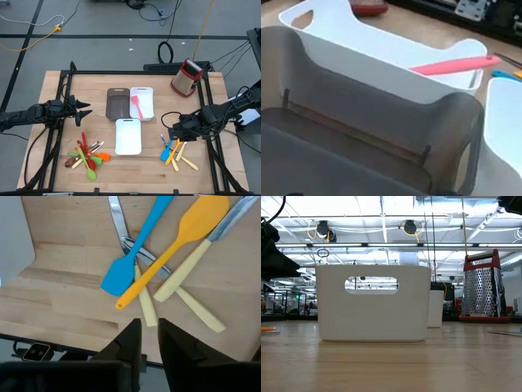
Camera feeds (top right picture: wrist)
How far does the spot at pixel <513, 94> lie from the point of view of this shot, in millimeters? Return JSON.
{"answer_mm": 356}

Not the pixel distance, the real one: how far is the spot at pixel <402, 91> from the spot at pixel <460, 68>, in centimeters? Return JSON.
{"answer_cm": 7.5}

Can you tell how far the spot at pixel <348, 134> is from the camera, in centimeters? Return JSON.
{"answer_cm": 35.2}

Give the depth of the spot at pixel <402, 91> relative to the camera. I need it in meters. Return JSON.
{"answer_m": 0.321}

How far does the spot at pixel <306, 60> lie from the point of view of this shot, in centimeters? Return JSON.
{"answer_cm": 33.4}

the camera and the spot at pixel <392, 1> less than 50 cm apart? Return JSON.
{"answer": false}

